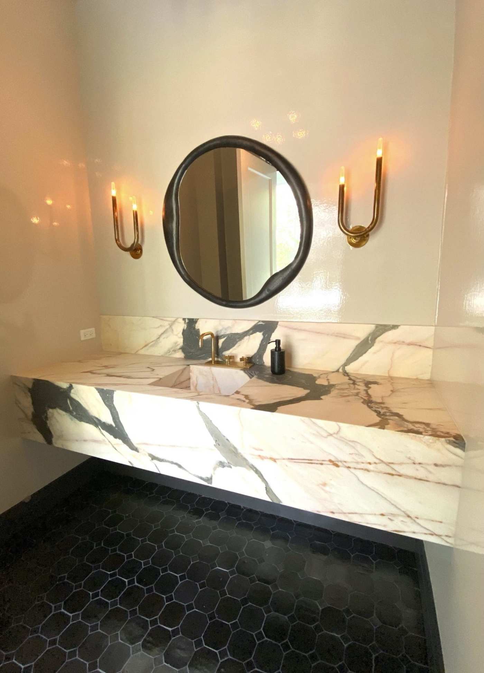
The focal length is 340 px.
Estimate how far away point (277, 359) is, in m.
1.628
